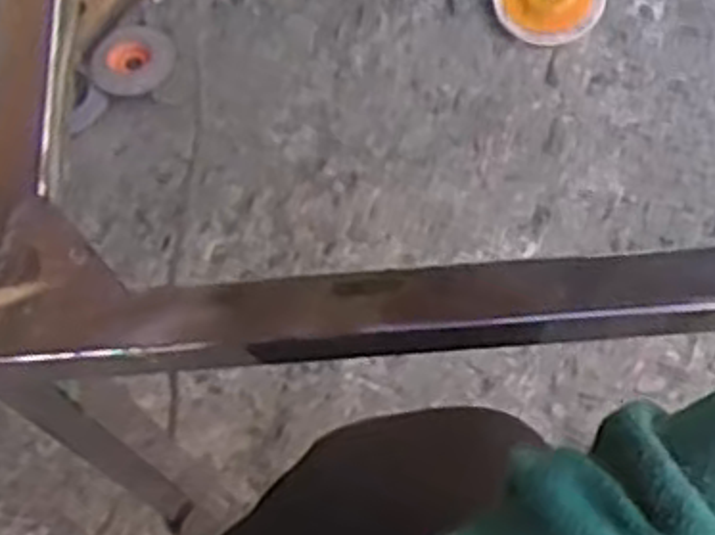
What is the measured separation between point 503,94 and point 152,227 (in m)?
0.315

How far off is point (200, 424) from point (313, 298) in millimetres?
513

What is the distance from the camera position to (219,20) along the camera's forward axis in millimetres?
1005

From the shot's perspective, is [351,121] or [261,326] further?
[351,121]

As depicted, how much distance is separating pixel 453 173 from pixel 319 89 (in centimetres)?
14.6

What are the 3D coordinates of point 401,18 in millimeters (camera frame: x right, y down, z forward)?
(39, -222, 974)

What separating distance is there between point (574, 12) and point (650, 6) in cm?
6.8

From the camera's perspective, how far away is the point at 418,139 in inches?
36.73

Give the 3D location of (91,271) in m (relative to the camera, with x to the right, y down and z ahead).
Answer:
(-0.098, 0.001, 0.417)

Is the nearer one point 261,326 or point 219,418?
point 261,326

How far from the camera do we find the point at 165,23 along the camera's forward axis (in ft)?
3.298

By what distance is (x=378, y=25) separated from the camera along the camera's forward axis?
97.6 centimetres

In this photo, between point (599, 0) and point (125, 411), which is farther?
point (599, 0)

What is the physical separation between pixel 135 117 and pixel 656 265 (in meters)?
0.676

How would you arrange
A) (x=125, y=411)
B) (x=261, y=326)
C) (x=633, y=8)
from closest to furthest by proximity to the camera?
(x=261, y=326) → (x=125, y=411) → (x=633, y=8)

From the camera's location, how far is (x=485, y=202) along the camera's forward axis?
35.53 inches

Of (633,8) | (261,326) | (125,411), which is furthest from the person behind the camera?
(633,8)

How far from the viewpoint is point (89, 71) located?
3.245ft

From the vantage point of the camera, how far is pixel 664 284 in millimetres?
386

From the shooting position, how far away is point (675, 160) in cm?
88.9

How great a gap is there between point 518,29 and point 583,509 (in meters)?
0.738

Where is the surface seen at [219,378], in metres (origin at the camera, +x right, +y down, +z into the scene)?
(-0.107, 0.086, 0.884)

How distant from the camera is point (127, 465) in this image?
50.6 centimetres
